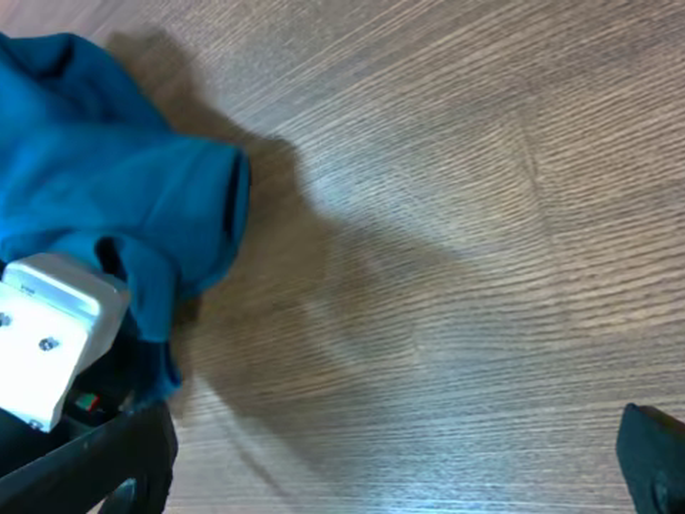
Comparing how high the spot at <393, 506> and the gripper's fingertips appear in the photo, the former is lower.
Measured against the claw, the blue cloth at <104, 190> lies left.
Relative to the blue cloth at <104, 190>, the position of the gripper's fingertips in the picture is lower.
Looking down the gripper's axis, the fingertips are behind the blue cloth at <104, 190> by 5.7 in.
